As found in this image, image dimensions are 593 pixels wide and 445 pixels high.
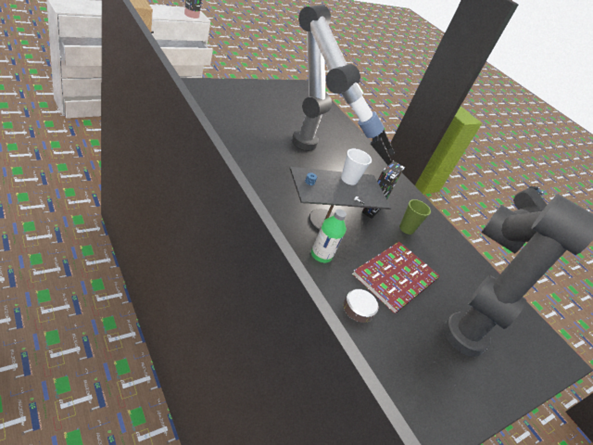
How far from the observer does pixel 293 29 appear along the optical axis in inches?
182.84

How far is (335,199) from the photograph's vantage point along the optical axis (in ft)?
4.133

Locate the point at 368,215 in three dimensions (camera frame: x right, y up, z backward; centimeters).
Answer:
(23.4, 2.3, -148.0)

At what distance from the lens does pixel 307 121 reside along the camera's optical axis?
63.62 inches

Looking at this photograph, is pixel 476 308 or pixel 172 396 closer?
pixel 476 308

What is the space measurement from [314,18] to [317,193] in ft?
1.905

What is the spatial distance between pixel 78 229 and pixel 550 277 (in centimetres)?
262.0

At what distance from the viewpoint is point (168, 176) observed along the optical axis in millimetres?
1172

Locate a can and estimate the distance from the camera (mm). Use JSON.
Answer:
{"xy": [360, 306], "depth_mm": 1141}

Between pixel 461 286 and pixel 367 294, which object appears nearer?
pixel 367 294

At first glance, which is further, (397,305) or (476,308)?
(397,305)

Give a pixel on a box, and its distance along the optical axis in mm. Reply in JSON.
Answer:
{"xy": [385, 184], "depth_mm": 1394}

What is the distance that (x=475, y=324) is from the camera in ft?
3.714

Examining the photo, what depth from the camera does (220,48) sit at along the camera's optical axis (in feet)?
12.471

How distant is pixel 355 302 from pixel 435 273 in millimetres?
336

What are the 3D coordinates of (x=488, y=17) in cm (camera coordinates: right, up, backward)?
(92.5, 98.7, -218.8)

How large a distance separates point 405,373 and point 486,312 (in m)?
0.243

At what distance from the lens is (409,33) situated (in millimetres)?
5707

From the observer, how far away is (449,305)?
4.219 ft
